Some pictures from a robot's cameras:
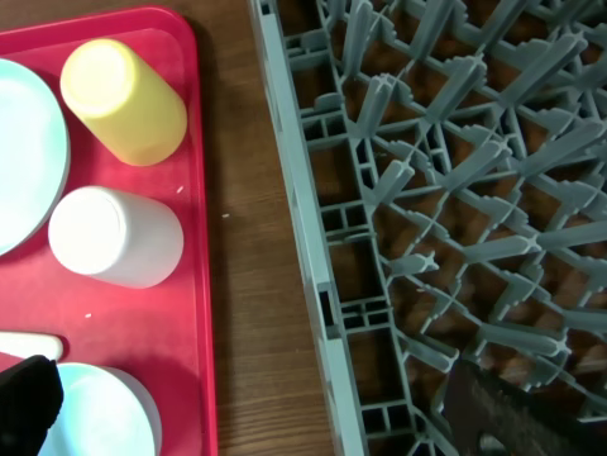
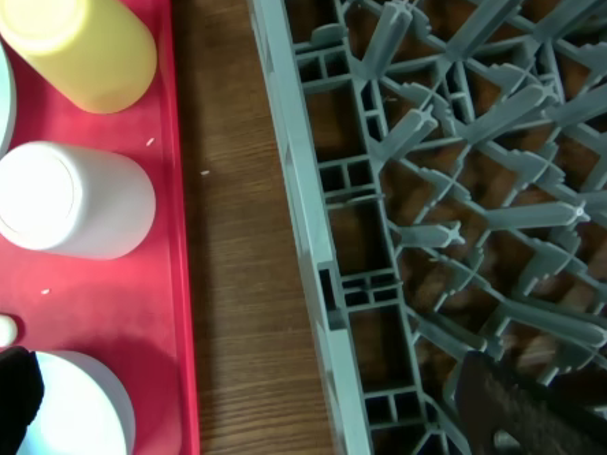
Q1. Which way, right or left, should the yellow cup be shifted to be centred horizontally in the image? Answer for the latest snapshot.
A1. right

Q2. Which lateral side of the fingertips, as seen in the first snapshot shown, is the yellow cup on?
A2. left

